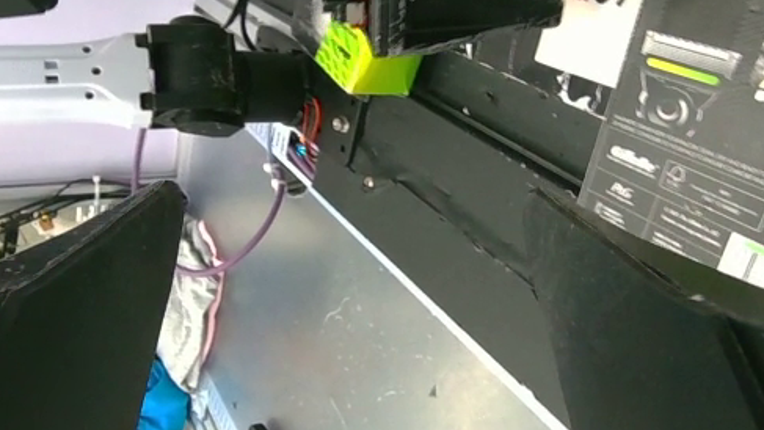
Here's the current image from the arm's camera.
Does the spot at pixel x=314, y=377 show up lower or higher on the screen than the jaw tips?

In the photo, the spot at pixel x=314, y=377 appears lower than the jaw tips.

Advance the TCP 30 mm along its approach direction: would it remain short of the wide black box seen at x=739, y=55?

Yes.

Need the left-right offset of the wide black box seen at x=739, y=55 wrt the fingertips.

Just about 136 mm right.

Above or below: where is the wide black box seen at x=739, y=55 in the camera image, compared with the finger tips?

In the camera image, the wide black box seen at x=739, y=55 is above the finger tips.

